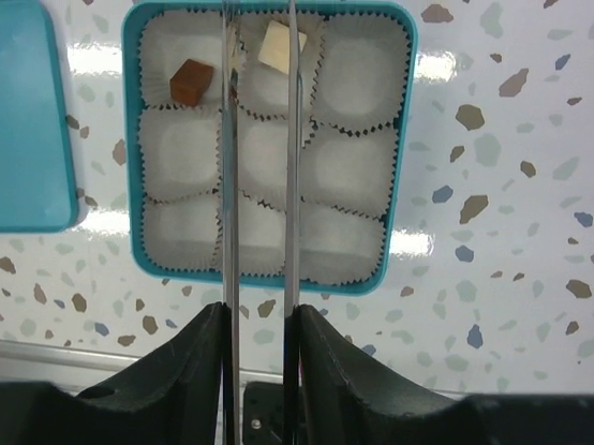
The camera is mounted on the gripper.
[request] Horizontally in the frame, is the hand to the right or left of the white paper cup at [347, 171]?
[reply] Left
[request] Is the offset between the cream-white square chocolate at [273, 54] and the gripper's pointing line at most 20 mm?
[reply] Yes
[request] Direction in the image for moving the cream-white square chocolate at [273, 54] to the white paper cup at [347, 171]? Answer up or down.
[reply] Down
